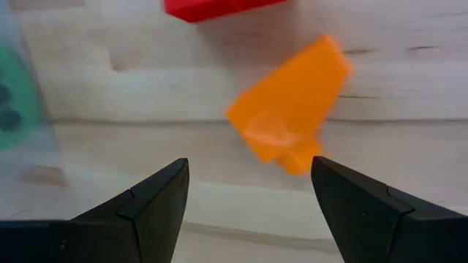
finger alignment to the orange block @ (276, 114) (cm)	right by 1.2, up by 2.0
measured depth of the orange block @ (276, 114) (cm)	12.1
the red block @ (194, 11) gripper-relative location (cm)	left by 3.1, up by 7.0, forward by 4.0
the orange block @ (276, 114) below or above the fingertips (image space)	above
